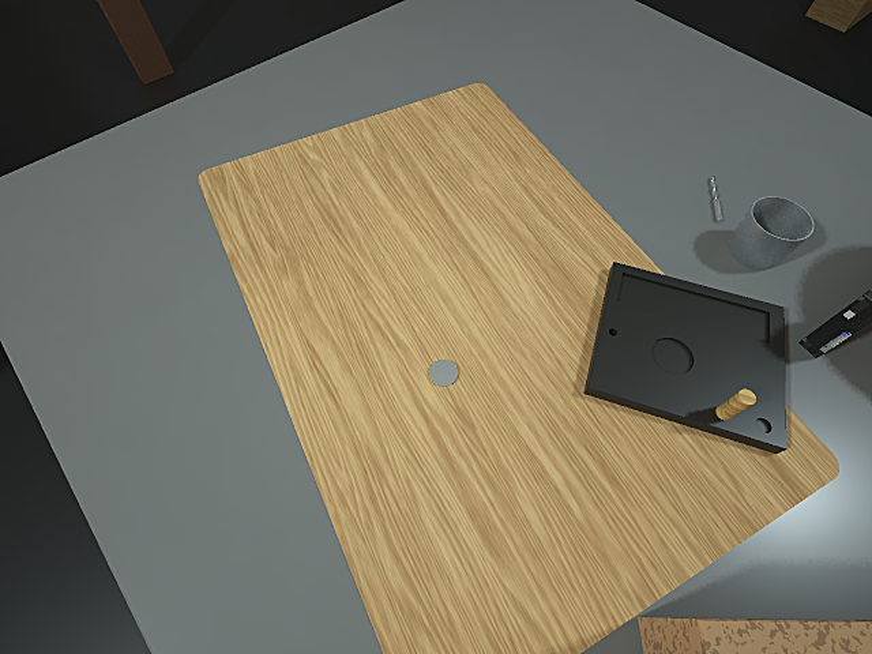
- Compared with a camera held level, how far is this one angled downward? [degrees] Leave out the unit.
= 60
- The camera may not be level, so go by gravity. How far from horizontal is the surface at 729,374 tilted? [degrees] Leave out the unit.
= 0
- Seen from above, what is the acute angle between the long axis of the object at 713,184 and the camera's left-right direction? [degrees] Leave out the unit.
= 81
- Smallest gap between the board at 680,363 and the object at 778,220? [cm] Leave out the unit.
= 4
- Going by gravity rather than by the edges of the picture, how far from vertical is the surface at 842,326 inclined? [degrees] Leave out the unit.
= 0
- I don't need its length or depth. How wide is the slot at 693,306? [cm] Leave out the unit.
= 3
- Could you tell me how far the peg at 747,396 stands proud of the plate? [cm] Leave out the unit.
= 3
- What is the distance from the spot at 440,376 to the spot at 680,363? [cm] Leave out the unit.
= 19
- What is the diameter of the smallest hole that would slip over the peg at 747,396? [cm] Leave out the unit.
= 1
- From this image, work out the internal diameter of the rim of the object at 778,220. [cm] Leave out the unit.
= 5
